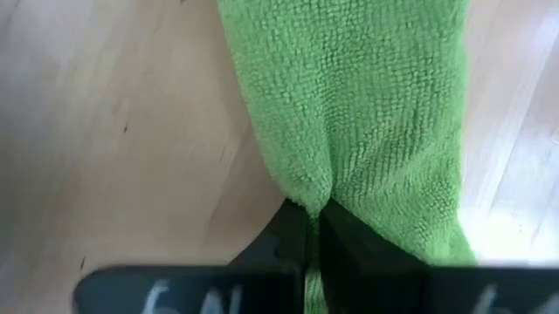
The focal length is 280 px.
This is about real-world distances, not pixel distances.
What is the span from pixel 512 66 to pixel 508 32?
0.65 inches

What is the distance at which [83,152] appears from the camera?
0.084 meters

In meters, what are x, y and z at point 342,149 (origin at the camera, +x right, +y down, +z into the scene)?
(0.023, -0.003, 0.106)

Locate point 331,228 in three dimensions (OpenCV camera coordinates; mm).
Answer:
(13, 18, 74)

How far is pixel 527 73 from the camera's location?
0.474 ft

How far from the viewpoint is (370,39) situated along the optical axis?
0.098m

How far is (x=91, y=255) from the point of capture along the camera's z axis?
8.8 centimetres

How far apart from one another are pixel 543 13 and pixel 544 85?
36 mm

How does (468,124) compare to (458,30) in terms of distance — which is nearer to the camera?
(458,30)

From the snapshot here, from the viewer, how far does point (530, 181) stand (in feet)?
0.511

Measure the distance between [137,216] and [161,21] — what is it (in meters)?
0.062

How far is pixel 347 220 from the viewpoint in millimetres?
77

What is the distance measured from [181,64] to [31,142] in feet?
0.157

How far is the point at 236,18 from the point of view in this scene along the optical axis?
0.290 ft

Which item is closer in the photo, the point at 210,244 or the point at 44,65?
the point at 44,65

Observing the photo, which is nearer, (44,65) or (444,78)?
(44,65)

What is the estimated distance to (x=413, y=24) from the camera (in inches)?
3.84

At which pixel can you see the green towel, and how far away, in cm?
[349,104], 10.3 cm
